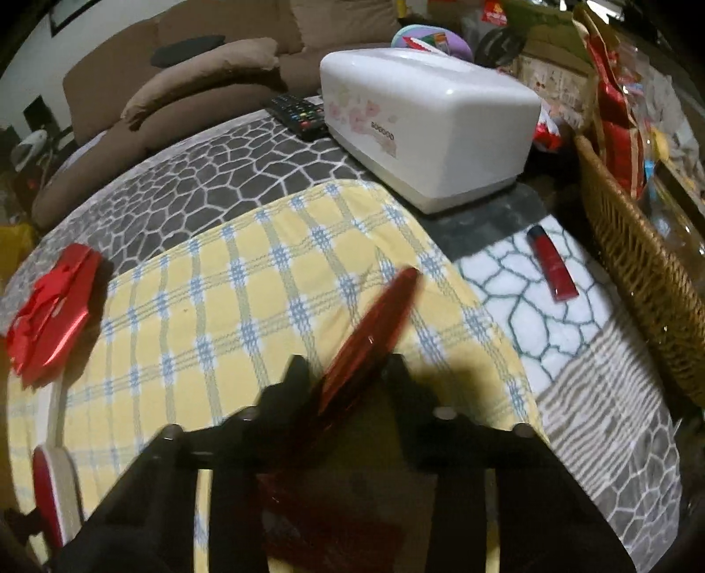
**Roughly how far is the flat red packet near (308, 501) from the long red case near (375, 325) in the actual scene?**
3.5 in.

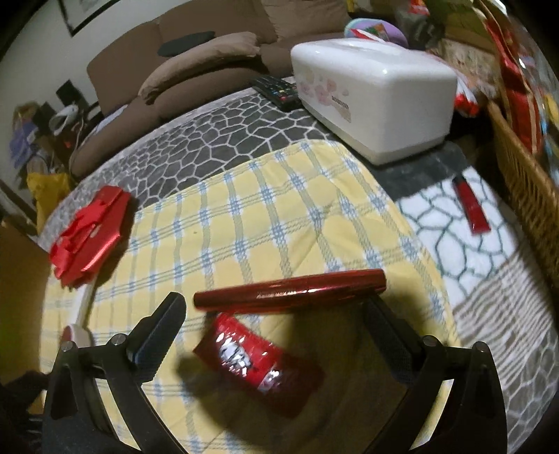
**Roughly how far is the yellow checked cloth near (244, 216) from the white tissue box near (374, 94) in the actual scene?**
5.5 in.

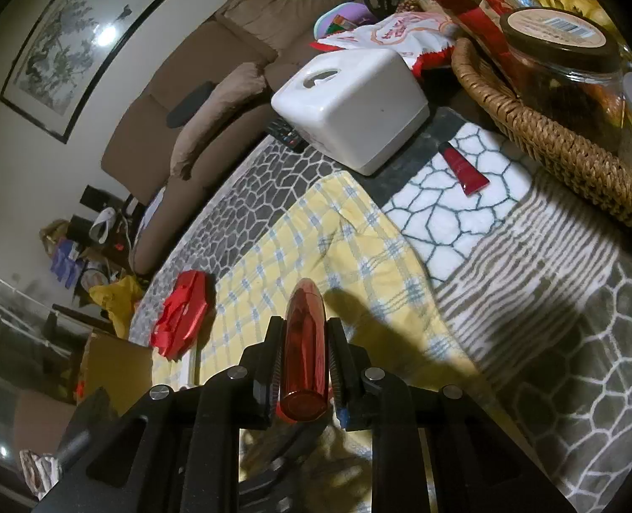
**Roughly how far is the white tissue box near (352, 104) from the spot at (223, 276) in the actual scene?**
11.5 in.

